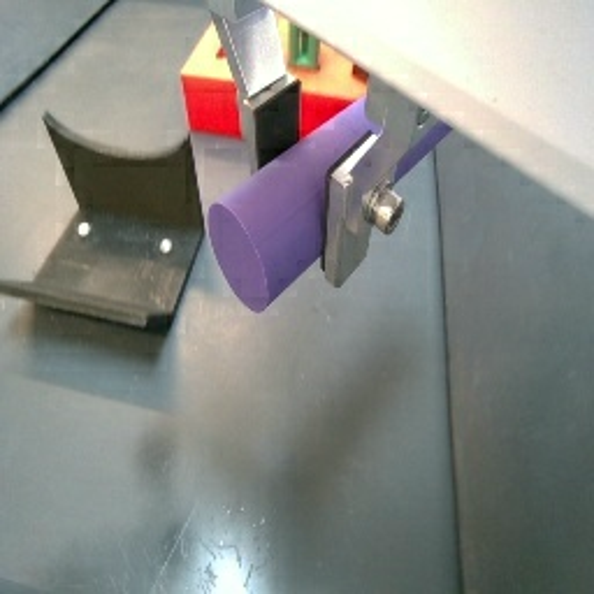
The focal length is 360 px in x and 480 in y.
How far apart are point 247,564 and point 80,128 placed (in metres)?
0.390

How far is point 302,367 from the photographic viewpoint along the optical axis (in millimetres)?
261

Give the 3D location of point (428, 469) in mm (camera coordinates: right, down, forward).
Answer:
(86, 81, 226)

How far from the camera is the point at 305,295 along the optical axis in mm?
292

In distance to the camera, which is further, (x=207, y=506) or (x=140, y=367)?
(x=140, y=367)

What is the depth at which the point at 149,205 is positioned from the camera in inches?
12.26

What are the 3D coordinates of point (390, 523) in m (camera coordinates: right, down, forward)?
(0.059, 0.099, 0.211)

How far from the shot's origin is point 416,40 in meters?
0.061

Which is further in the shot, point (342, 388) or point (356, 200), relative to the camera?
point (342, 388)

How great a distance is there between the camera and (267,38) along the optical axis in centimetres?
12.3

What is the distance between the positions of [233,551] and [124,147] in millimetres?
330

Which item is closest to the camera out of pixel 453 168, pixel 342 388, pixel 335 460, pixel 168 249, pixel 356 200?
pixel 356 200

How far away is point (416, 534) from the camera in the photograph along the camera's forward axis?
20.7 cm

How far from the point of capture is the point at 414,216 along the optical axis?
1.115ft

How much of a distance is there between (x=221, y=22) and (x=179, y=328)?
0.190 meters

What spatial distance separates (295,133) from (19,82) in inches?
18.46

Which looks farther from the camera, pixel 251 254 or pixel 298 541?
pixel 298 541

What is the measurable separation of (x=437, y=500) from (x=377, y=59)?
0.209m

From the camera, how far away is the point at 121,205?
31.7 cm

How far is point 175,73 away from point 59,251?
259mm

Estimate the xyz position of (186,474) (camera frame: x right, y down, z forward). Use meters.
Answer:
(-0.064, 0.083, 0.223)

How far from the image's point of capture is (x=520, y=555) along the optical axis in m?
0.174

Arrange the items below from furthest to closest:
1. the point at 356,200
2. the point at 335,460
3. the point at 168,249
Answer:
the point at 168,249 > the point at 335,460 > the point at 356,200
